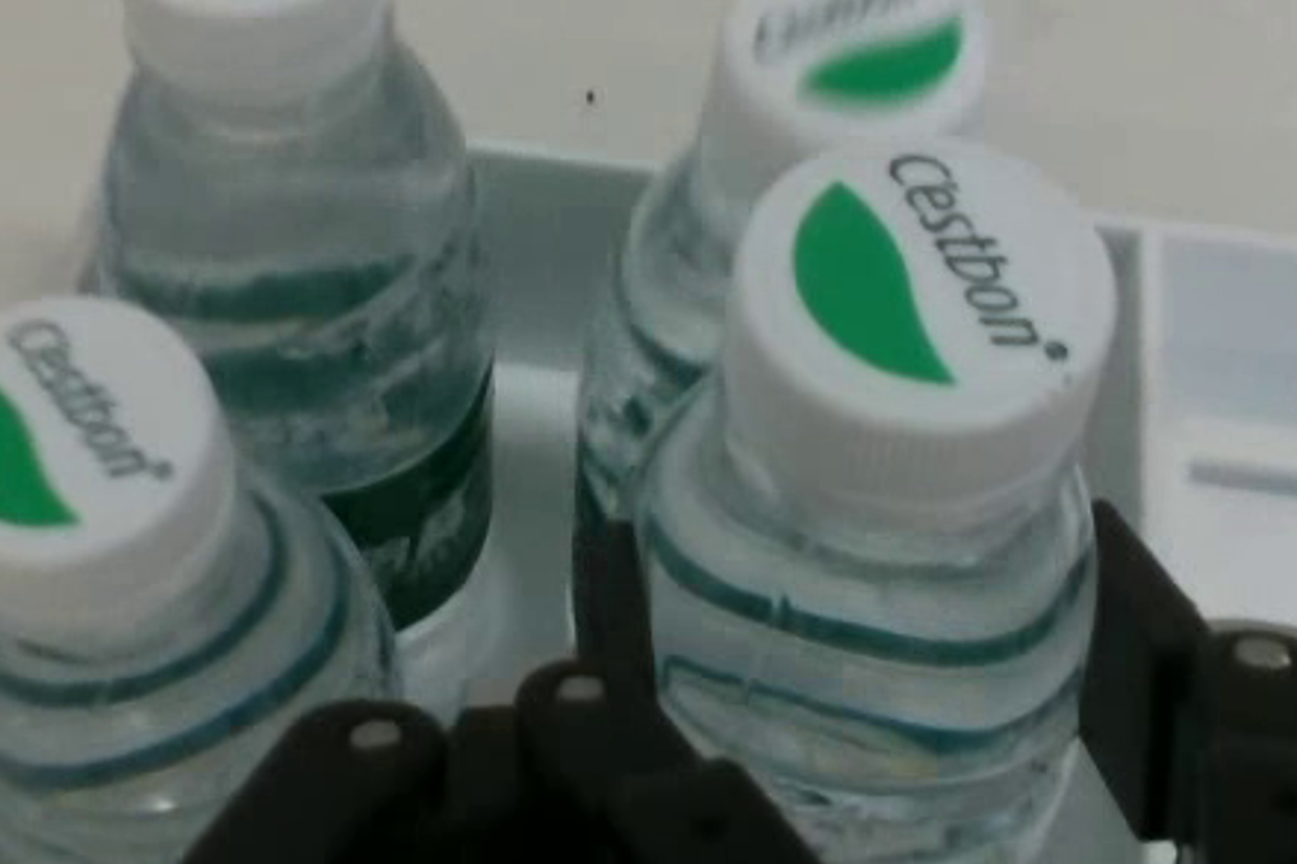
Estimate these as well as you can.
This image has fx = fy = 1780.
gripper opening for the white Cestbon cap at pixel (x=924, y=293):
3.2 cm
